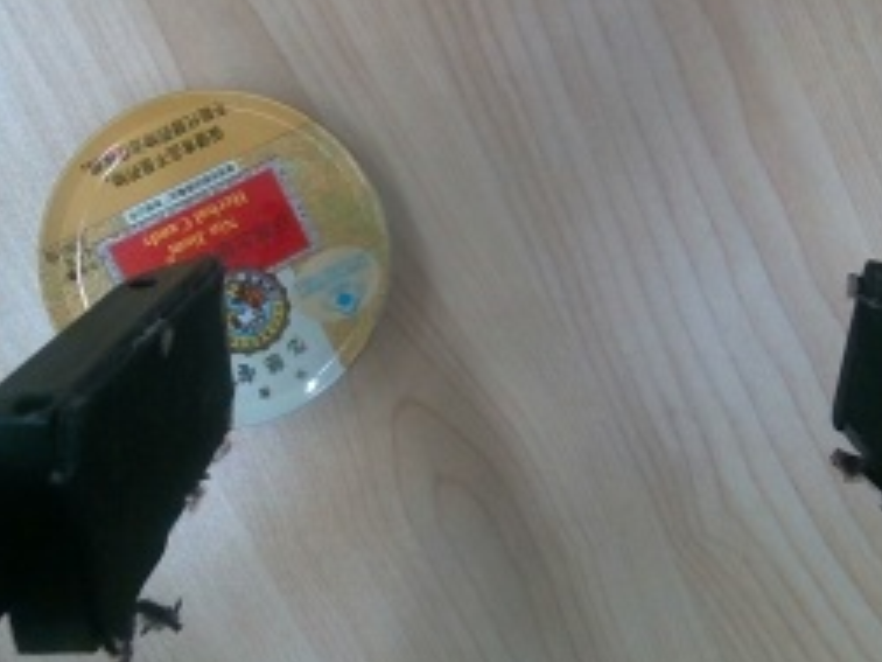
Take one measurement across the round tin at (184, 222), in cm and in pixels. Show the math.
Actual span ≈ 6.8 cm
Edges: (72, 162), (371, 323)
Span in pixels = √((371 − 72)² + (323 − 162)²) = 340 px
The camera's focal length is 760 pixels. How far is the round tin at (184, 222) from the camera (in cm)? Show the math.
Depth = focal length × actual span ÷ span in pixels = 760 × 6.8 ÷ 340 = 15.2 cm
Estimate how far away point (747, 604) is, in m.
0.205
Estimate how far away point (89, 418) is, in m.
0.065
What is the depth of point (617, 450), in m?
0.197
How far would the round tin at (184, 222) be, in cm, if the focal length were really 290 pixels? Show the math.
Depth = focal length × actual span ÷ span in pixels = 290 × 6.8 ÷ 340 = 5.8 cm
